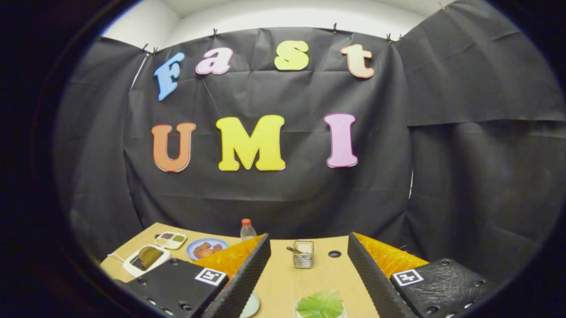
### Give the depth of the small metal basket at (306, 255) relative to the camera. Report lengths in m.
0.542 m

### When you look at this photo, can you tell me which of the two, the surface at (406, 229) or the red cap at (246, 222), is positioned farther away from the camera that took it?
the surface at (406, 229)

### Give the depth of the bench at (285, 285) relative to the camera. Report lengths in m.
0.428 m

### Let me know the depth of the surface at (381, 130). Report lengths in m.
0.838 m

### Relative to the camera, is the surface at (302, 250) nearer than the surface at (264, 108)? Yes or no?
yes

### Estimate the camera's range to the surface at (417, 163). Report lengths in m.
0.756 m

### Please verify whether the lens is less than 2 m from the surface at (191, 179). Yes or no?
yes

